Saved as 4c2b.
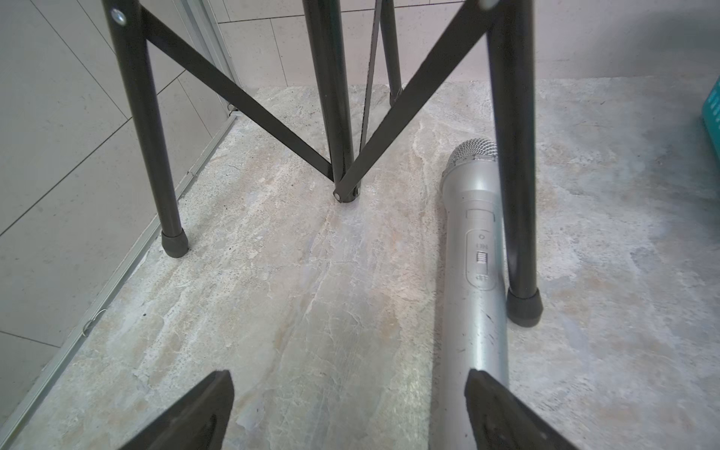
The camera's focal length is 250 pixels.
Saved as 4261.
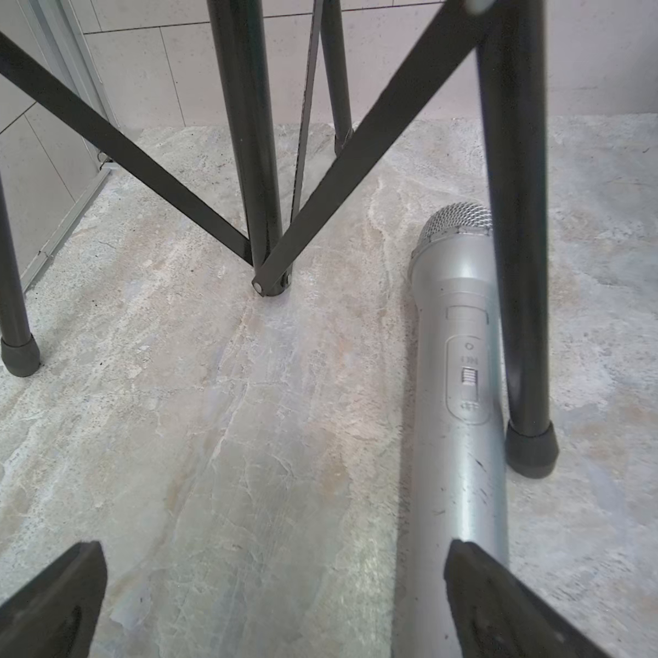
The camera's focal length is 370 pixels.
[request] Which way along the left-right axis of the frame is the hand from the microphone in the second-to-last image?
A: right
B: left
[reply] B: left
